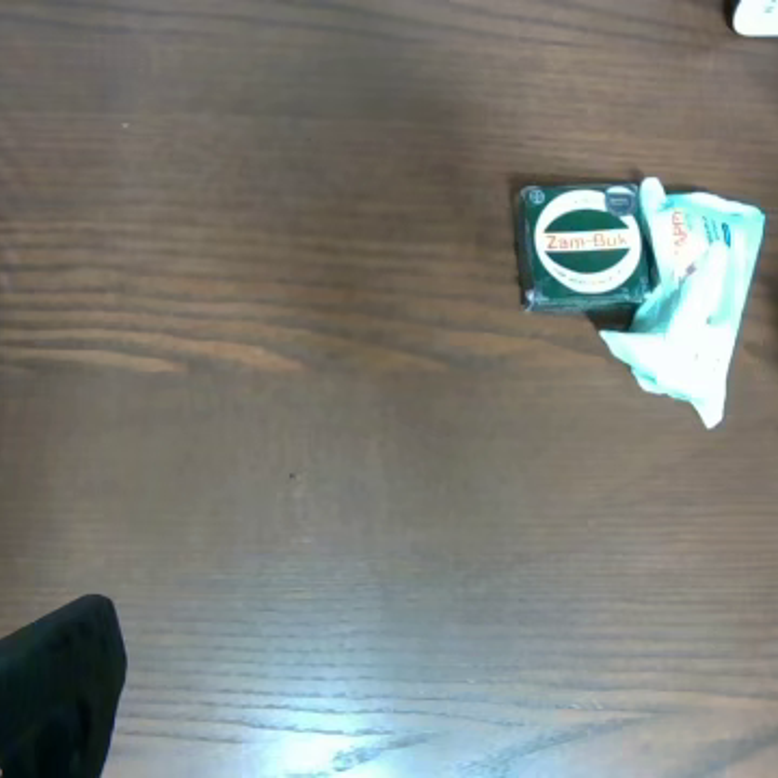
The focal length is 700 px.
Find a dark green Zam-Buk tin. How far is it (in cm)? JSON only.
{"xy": [582, 247], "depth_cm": 36.1}
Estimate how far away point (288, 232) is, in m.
0.374
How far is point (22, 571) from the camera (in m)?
0.335
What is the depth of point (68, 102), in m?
0.374
